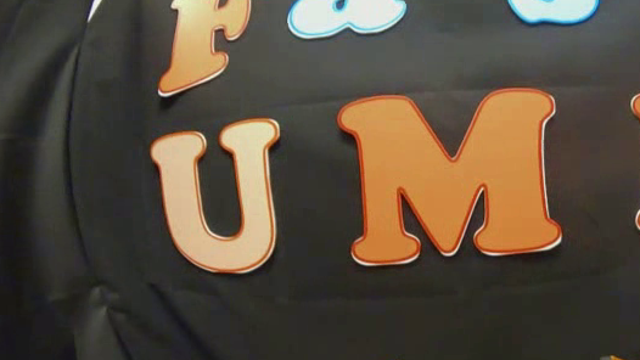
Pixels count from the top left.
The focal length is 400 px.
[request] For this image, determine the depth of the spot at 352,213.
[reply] around 27.9 inches
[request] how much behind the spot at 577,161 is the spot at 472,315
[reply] around 3.5 inches
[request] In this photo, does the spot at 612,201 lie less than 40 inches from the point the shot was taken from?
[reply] yes
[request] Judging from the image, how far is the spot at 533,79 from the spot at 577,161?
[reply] around 7.3 inches
